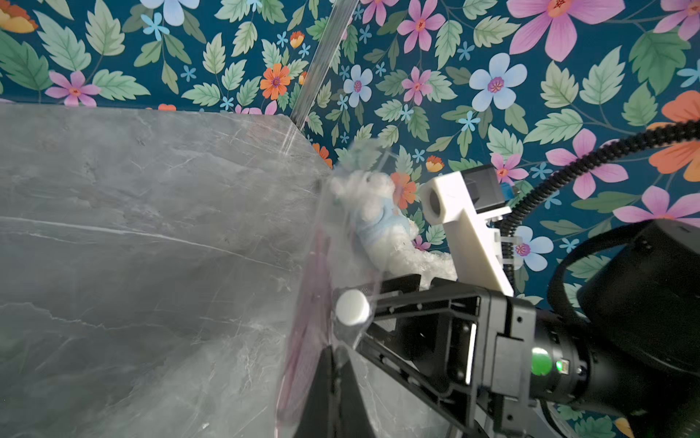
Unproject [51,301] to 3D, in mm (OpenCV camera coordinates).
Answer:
(-284, 75, 240)

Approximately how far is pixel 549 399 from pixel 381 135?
55.2 centimetres

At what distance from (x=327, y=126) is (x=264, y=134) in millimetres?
200

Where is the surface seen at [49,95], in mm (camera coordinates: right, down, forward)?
(-443, -180, 374)

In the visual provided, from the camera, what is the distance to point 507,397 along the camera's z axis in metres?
0.12

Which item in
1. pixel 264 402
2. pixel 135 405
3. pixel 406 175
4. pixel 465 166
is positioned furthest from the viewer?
pixel 406 175

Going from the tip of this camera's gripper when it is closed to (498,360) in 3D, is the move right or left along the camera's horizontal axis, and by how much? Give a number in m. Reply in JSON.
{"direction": "right", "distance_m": 0.081}

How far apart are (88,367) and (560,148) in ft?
2.24

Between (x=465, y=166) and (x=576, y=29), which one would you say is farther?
(x=465, y=166)

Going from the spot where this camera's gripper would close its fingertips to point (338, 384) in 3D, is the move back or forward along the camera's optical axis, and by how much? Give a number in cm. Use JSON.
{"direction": "back", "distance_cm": 2.2}

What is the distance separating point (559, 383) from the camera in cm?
14.1

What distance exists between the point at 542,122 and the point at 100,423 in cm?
67.8

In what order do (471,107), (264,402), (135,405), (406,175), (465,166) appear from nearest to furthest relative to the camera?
(135,405)
(264,402)
(471,107)
(465,166)
(406,175)

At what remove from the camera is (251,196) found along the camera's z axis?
0.45m

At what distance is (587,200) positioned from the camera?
1.367 feet

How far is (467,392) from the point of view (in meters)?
0.12

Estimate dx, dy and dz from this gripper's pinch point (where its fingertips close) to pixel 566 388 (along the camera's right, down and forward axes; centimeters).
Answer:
(13.2, 4.0, 4.6)

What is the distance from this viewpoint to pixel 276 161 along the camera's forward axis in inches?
21.54

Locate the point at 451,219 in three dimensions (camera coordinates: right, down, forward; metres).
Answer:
(0.074, 0.000, 0.159)

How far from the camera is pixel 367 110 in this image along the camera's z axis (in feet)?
2.02

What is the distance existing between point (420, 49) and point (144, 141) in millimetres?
541

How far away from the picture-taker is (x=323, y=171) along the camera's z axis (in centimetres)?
61.7

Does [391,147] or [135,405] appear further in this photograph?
[391,147]

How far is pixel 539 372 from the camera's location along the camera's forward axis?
14.0cm

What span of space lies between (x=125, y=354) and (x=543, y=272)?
66.8 cm

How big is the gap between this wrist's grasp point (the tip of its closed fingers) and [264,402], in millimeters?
248

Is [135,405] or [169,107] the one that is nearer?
[135,405]
